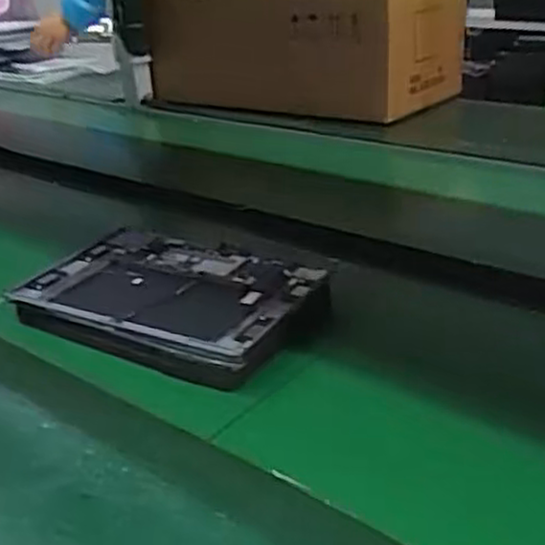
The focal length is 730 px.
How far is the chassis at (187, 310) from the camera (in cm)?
65.8
